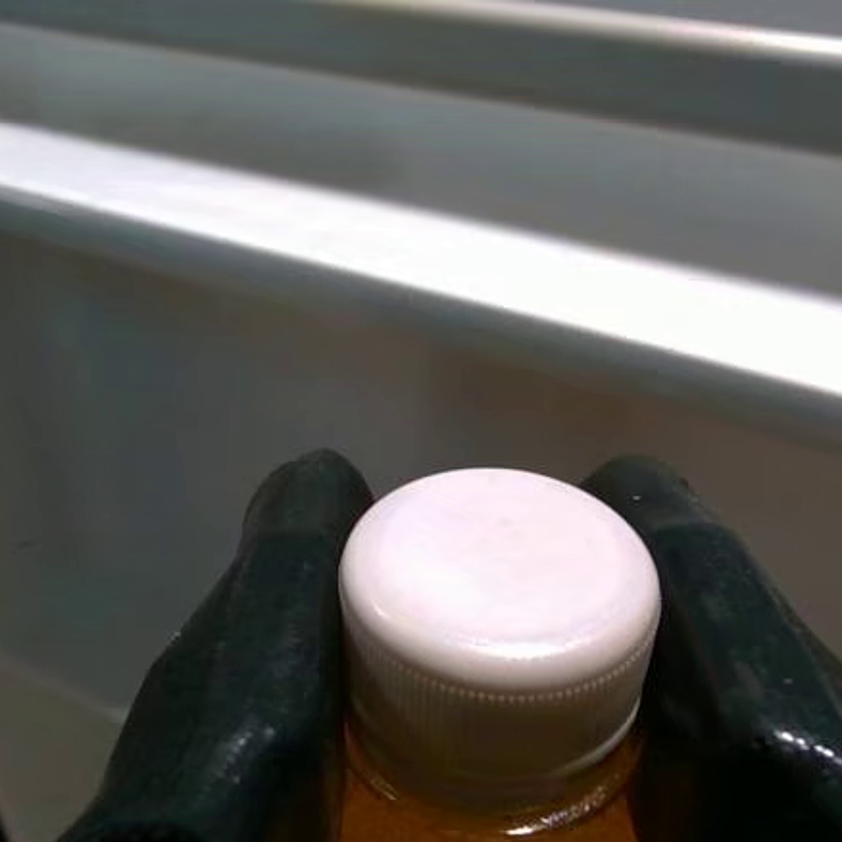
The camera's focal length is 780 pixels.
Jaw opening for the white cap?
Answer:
Around 2.5 cm across.
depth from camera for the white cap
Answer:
It's roughly 6.6 cm from the lens.
